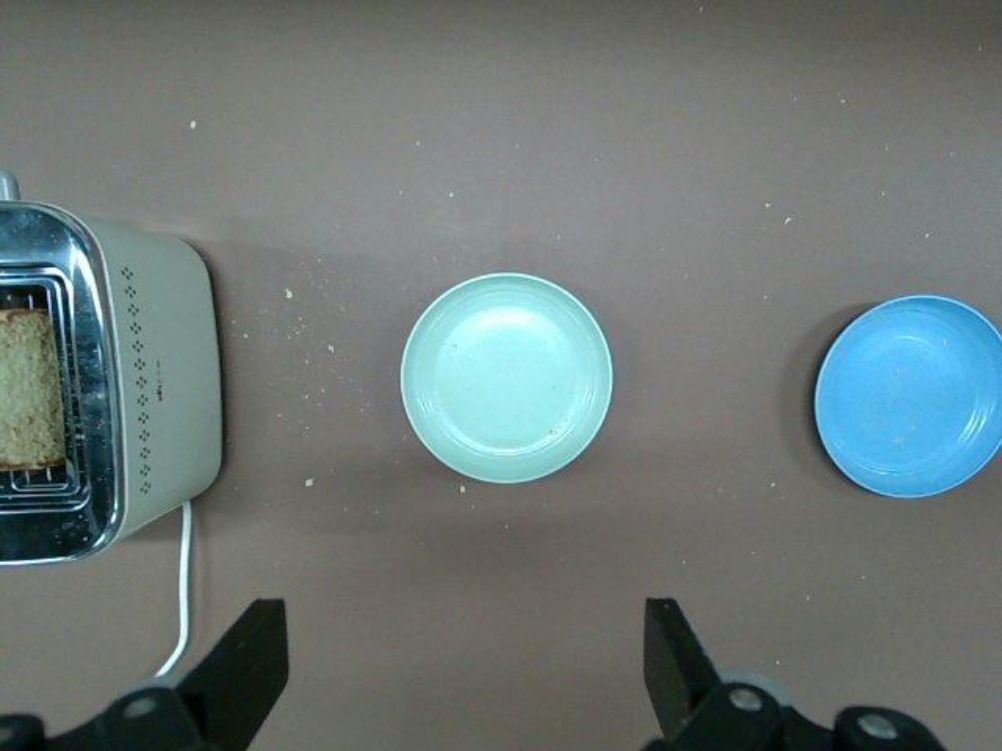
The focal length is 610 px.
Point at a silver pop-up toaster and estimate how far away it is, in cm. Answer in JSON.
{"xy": [122, 293], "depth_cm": 42.3}
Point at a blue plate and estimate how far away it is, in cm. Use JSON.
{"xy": [910, 382], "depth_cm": 59.0}
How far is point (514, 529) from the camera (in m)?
0.605
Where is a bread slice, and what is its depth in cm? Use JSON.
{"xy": [33, 426], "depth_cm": 40.0}
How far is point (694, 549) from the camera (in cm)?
61.1
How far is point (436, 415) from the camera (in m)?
0.585
